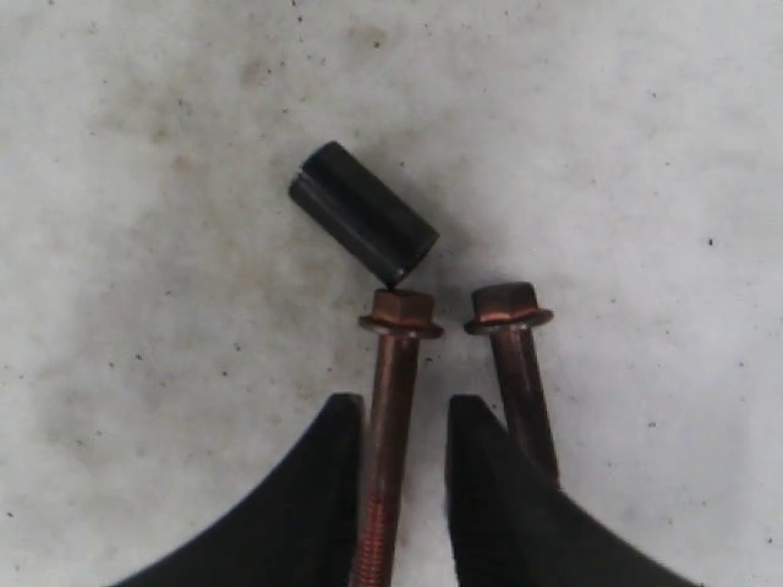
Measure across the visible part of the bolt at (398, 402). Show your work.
True span ~ 6.2 cm
Edges: (395, 548), (402, 290)
Apparent span = sqrt((402 - 395)**2 + (548 - 290)**2) = 258 px
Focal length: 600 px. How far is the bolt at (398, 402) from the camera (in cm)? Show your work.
Depth = focal length * true span / apparent span = 600 * 6.2 / 258 = 14.4 cm
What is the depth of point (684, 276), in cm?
14.7
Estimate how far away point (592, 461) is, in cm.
14.7
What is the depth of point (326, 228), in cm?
14.4
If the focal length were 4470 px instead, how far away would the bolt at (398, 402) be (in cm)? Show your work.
Depth = focal length * true span / apparent span = 4470 * 6.2 / 258 = 107.4 cm
